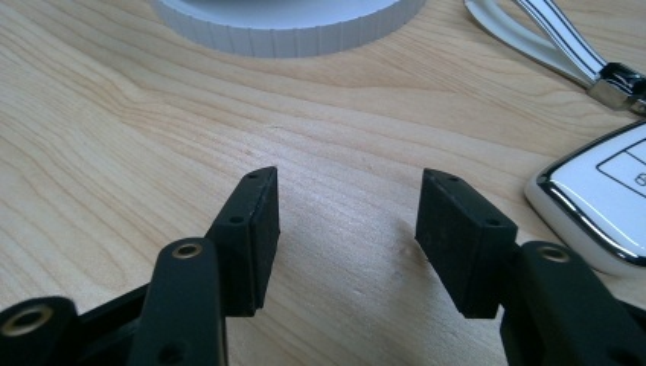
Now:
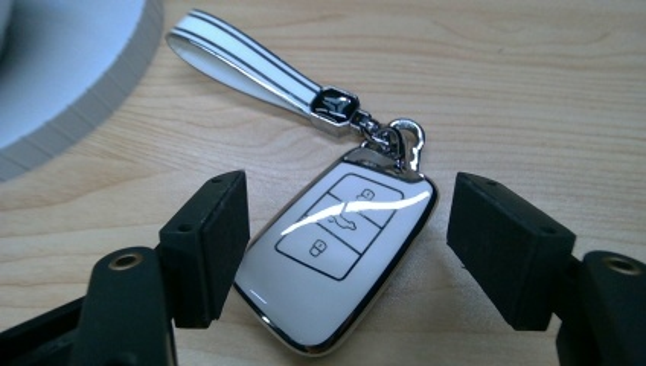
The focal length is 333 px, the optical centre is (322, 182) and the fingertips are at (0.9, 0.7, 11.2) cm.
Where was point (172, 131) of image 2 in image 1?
[449, 62]
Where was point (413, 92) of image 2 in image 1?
out of view
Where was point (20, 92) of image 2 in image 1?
out of view
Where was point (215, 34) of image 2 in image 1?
out of view
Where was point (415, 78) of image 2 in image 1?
out of view
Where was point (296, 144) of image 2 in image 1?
[570, 104]
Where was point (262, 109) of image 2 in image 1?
[534, 67]
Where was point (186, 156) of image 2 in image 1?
[463, 84]
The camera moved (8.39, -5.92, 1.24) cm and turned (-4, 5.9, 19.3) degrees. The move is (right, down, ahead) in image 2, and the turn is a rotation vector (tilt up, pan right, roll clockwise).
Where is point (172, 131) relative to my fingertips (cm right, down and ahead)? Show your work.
In image 1: (449, 62)
Lens distortion: small
With the camera's turn undone = (449, 62) rotated by (4, -5.9, -19.3) degrees = (365, 9)
Shift in x = 365 - 172 = 193 px
Pixels from centre = 365 - 322 = 43 px
Depth = (focal length × move right - pixels from centre × move ahead) / shift = (333 × 8.39 - 43 × 1.24) / 193 = (2793.87 - 53.32) / 193 = 2740.55 / 193 = 14.2 cm
Right of the camera = (x - centre x) × depth / focal length = (172 - 322) × 14.2 / 333 = -6.4 cm
Down from the camera = (y - centre y) × depth / focal length = (131 - 182) × 14.2 / 333 = -2.2 cm
From the fingertips = (right, down, depth) - fingertips = (-6.4, -2.2, 14.2) - (0.9, 0.7, 11.2) = (-7.3, -2.9, 3.0) cm
Would closing now pinch that exact spot? no
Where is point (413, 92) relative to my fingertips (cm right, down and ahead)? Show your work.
In image 1: out of view, so can't triangulate
Depth ≈ 14.2 cm
Right of the camera = (x - centre x) × depth / focal length = (413 - 322) × 14.2 / 333 = 3.9 cm
Down from the camera = (y - centre y) × depth / focal length = (92 - 182) × 14.2 / 333 = -3.8 cm
From the fingertips = (right, down, depth) - fingertips = (3.9, -3.8, 14.2) - (0.9, 0.7, 11.2) = (3.0, -4.5, 3.0) cm
Would closing now pinch that exact spot? no
